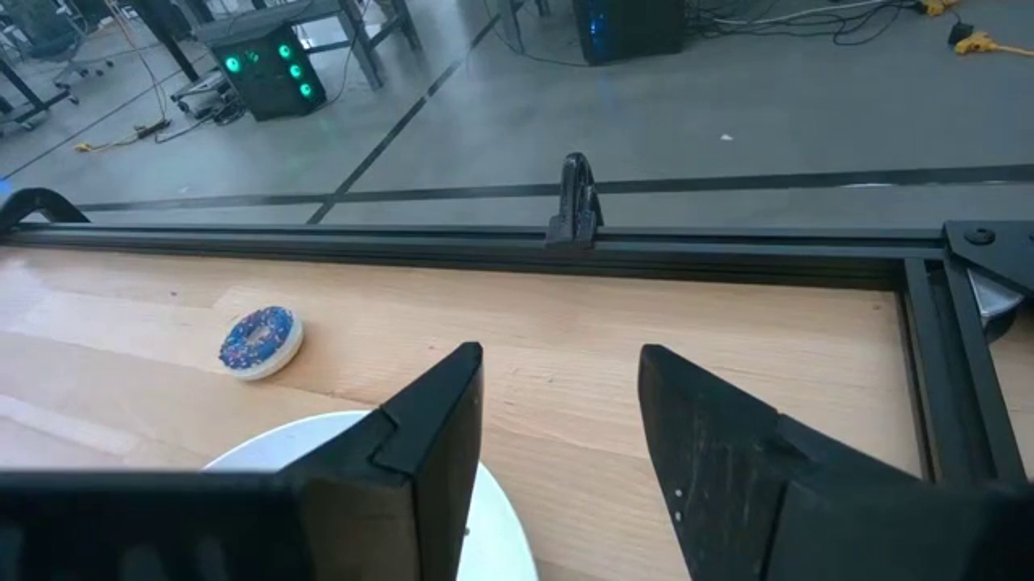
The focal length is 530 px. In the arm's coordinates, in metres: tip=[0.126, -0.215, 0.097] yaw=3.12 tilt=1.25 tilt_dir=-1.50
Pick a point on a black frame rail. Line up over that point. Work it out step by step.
Black frame rail: pixel (483, 242)
Where the gripper would land: (637, 580)
Offset right in the picture ~ -0.057 m
Offset up in the picture ~ 0.191 m
Picture right, in the arm's axes = (cos(yaw), sin(yaw)) = (cos(3.12), sin(3.12)) = (-1.000, 0.022)
Picture up, in the arm's axes = (-sin(yaw), cos(yaw)) = (-0.022, -1.000)
Move = offset right * picture right + offset up * picture up = -0.057 * (-1.000, 0.022) + 0.191 * (-0.022, -1.000) = (0.053, -0.192) m
New position = tip + move = (0.126, -0.215) + (0.053, -0.192) = (0.179, -0.407) m
Distance to move = sqrt(0.053**2 + (-0.192)**2) = 0.199 m
Lined up already (within 0.02 m)? 0.199 >= 0.02, so no
